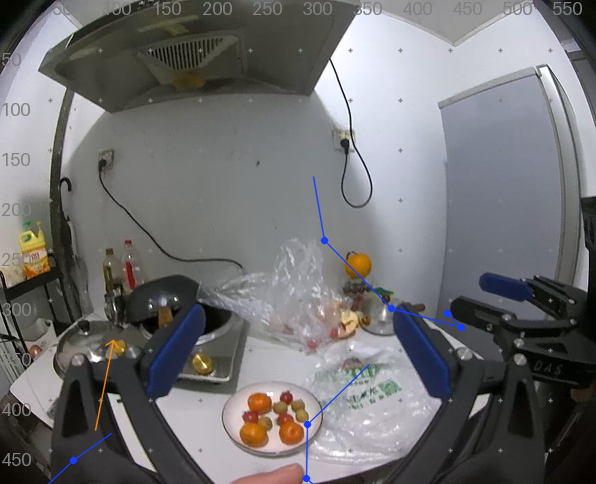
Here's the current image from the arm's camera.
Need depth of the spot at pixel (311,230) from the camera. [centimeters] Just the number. 85.4
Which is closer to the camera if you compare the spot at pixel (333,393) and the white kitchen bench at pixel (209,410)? white kitchen bench at pixel (209,410)
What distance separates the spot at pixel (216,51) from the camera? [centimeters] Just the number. 47.2
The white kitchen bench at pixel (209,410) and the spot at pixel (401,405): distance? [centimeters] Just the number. 38.2
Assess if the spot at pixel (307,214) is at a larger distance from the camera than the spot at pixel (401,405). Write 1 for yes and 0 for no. 1
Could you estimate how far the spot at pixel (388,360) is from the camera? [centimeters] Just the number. 45.4
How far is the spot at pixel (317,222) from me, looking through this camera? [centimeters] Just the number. 85.4
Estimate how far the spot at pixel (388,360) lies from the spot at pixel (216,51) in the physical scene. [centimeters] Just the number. 96.2
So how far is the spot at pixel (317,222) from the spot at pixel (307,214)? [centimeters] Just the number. 5.0
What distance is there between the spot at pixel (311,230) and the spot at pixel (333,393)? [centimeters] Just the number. 58.2
